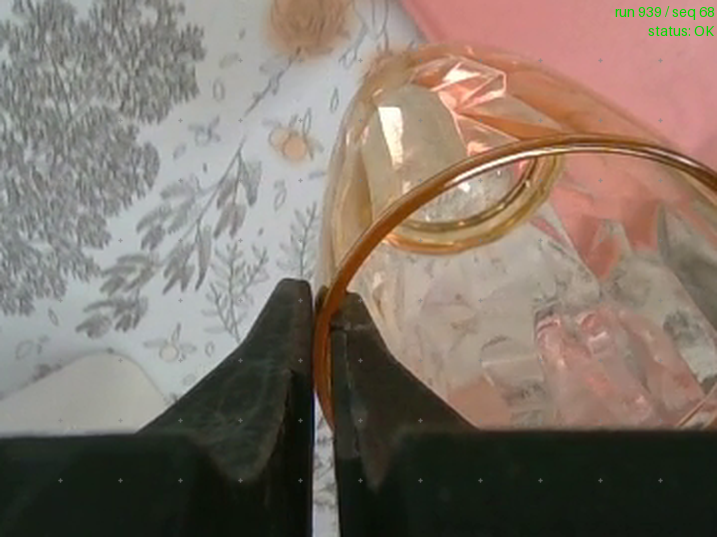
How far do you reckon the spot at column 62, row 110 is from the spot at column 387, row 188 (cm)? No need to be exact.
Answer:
approx. 19cm
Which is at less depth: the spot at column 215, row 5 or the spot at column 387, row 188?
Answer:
the spot at column 387, row 188
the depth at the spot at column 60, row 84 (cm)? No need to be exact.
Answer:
approx. 29cm
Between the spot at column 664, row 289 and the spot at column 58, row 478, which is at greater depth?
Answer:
the spot at column 664, row 289
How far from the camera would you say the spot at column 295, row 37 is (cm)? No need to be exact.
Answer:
approx. 29cm
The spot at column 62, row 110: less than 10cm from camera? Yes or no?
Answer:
no
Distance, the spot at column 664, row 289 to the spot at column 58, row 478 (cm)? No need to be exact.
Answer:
approx. 17cm
